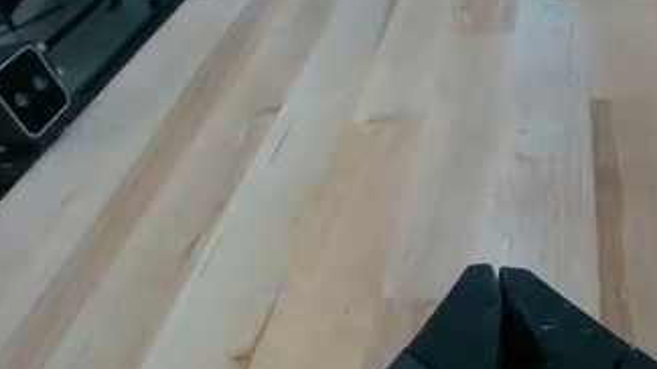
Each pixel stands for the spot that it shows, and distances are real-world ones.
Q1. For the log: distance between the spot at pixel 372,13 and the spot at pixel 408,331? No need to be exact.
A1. 29 cm

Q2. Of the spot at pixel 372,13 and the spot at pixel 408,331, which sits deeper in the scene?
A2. The spot at pixel 372,13

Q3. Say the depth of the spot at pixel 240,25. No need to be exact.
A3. 51 cm

